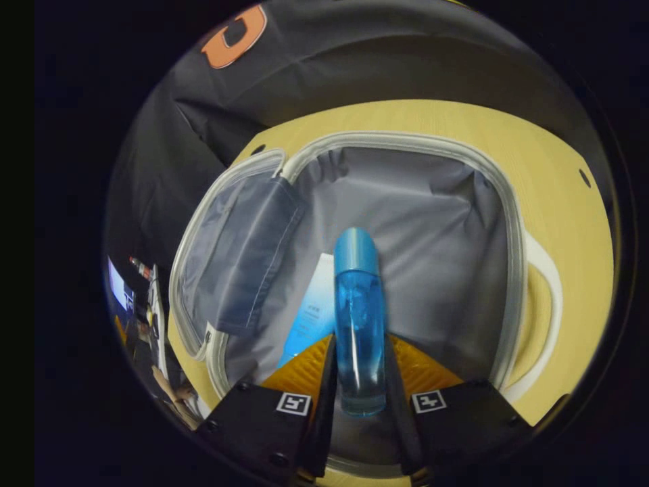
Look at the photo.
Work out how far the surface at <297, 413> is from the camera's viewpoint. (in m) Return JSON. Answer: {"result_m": 0.058}
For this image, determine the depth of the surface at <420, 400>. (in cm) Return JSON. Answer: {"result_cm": 5.7}
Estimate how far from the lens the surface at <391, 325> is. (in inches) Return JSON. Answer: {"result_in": 6.3}
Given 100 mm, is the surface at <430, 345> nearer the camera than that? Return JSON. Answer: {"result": false}
